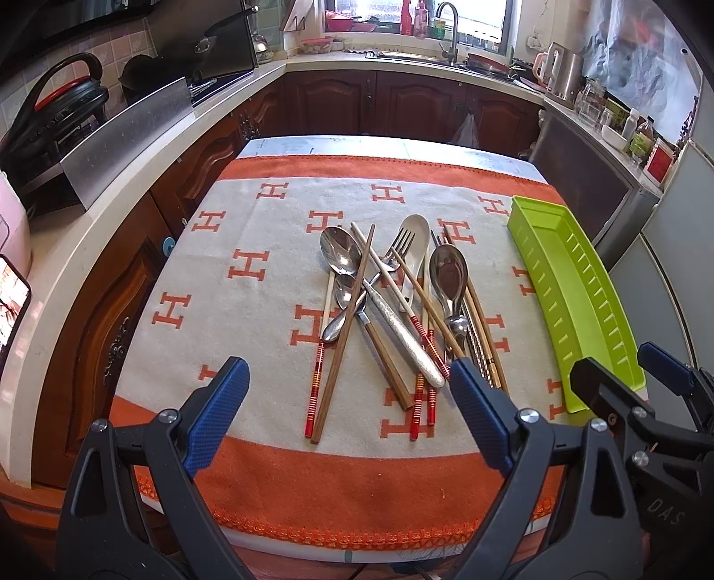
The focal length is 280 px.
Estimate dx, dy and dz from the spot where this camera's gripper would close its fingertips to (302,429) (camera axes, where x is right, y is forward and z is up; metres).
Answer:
(-0.039, 0.070, -0.089)

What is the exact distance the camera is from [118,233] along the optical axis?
288 mm

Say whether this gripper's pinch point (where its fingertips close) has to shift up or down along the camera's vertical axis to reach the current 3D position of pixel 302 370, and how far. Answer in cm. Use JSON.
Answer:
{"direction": "down", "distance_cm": 4.6}

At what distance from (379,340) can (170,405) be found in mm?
215

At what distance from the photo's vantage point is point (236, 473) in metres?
0.17

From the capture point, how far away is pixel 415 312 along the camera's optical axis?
271 millimetres

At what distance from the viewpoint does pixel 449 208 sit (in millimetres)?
374

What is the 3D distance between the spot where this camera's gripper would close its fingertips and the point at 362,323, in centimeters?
13.3

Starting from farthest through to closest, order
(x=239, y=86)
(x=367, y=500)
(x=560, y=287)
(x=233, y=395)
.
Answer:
(x=239, y=86) > (x=560, y=287) > (x=367, y=500) > (x=233, y=395)

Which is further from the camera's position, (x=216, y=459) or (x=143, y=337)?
(x=143, y=337)

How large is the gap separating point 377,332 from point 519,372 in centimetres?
15.4

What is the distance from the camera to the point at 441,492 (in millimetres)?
164

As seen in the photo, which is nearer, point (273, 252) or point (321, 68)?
point (273, 252)

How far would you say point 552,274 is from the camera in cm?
24.6

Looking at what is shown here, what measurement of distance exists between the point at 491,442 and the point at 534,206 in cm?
39.0

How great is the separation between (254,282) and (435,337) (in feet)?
0.65

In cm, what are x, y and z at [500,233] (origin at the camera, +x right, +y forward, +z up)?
(21.7, 34.5, 6.7)

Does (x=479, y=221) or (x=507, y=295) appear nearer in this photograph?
(x=507, y=295)

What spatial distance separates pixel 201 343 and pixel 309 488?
17.3cm

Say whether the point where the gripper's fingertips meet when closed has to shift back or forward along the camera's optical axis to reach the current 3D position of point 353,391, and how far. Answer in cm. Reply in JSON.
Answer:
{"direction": "forward", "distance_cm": 9.3}

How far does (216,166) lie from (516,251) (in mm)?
627

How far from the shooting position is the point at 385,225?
0.35 m

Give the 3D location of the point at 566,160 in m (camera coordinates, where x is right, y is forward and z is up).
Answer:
(0.807, 0.703, 0.444)

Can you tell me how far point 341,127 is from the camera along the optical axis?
100.6 cm

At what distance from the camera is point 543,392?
0.688 feet

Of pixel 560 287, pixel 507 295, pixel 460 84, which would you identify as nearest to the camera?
pixel 560 287

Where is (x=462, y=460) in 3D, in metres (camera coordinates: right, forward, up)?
(0.096, 0.180, -0.152)
